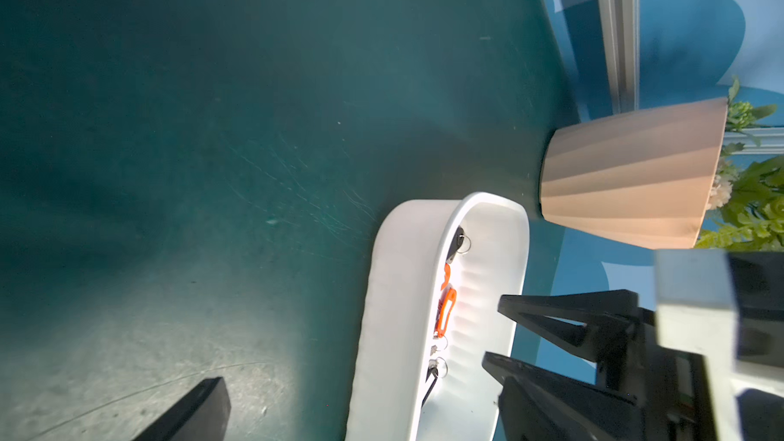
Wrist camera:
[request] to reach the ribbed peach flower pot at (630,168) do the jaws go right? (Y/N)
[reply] Y
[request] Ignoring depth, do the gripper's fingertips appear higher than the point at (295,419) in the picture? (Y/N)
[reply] Y
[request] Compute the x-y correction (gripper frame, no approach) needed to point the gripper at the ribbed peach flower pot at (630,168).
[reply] right by 33.3cm, then down by 3.1cm
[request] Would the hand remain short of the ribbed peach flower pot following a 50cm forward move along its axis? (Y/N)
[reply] N
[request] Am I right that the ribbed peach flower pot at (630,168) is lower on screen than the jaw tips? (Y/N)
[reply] N
